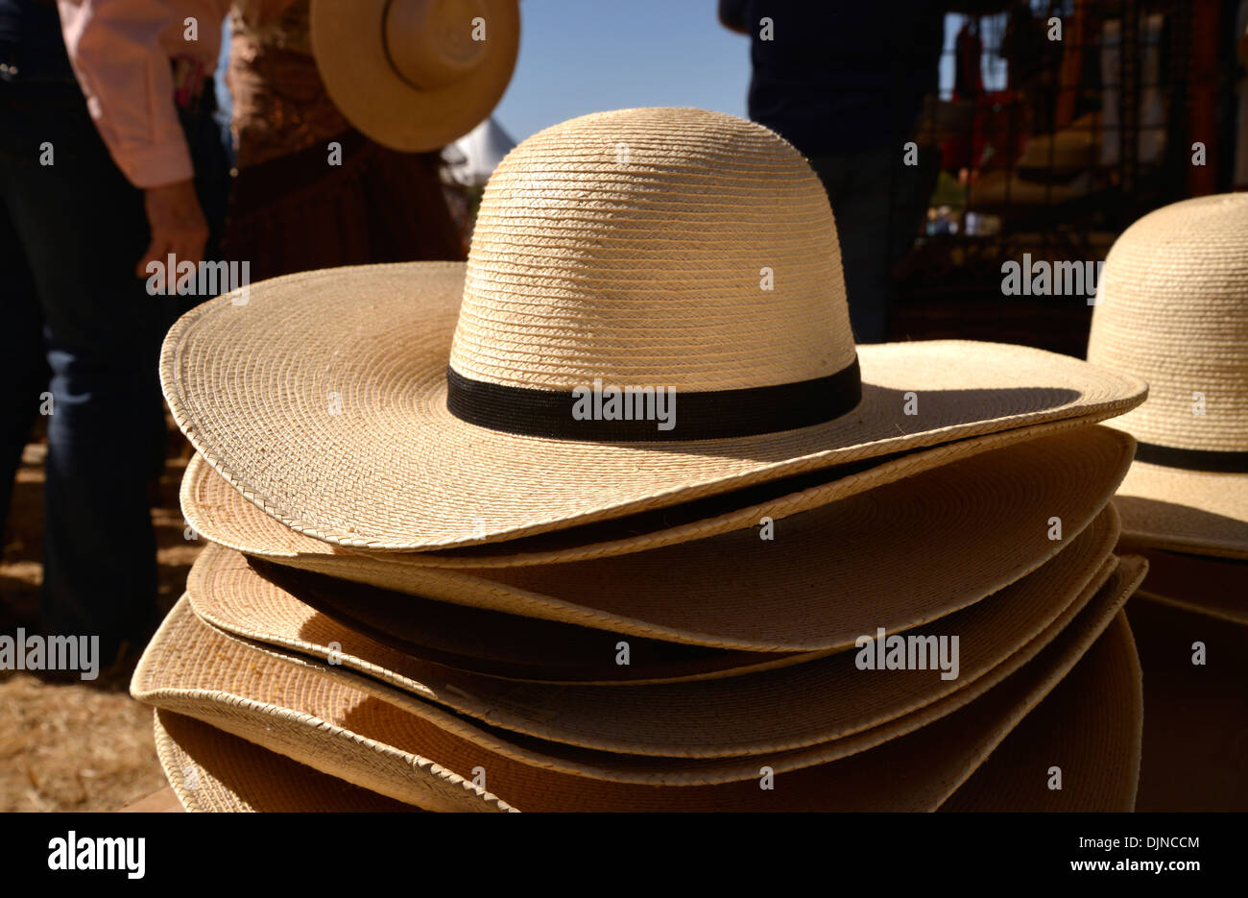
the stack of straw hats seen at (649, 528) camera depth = 628mm
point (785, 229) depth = 675mm
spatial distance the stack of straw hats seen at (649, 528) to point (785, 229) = 152mm
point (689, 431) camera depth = 665mm
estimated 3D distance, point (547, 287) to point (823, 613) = 185mm
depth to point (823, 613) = 634mm
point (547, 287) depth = 668mm
